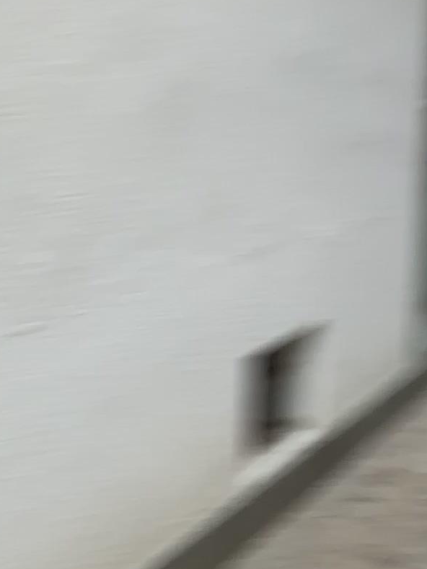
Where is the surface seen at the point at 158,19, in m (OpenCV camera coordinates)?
(-0.11, -0.50, 2.19)

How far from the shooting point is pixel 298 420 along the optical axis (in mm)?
3076

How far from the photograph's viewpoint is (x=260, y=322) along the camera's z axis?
275 cm

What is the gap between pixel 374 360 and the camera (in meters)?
3.80

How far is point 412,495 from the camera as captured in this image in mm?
3926

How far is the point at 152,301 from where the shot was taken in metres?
2.31

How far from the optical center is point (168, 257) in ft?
7.64

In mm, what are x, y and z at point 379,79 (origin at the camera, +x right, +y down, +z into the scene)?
(479, -592, 3289)

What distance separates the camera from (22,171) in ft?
7.00

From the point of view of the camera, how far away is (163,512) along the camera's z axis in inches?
97.1

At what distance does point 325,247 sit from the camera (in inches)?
121
